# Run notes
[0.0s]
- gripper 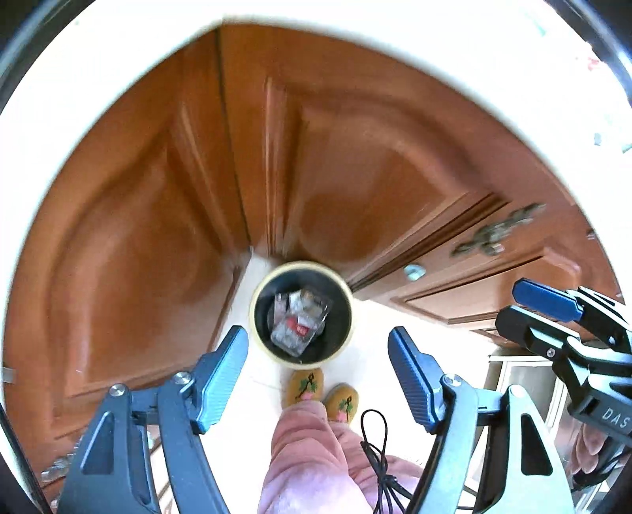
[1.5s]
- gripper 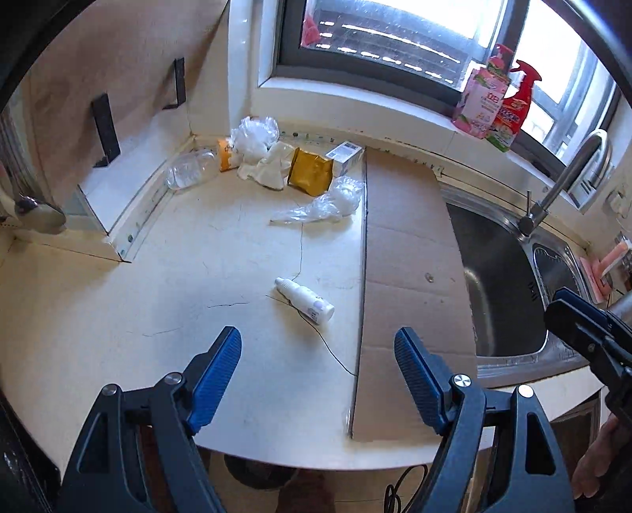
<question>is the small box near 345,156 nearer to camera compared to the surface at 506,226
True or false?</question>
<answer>True.</answer>
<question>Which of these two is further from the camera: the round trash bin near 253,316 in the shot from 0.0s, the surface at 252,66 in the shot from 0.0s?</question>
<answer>The round trash bin near 253,316 in the shot from 0.0s.</answer>
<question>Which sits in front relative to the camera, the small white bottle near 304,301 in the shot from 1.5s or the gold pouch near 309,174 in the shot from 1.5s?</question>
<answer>The small white bottle.</answer>
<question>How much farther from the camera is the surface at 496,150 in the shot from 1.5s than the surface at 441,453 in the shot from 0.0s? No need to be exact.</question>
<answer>375 mm.</answer>
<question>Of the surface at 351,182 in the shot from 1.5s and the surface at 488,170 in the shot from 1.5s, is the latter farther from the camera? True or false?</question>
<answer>True.</answer>
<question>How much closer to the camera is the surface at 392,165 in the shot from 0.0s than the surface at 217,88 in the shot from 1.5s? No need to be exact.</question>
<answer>70 mm.</answer>
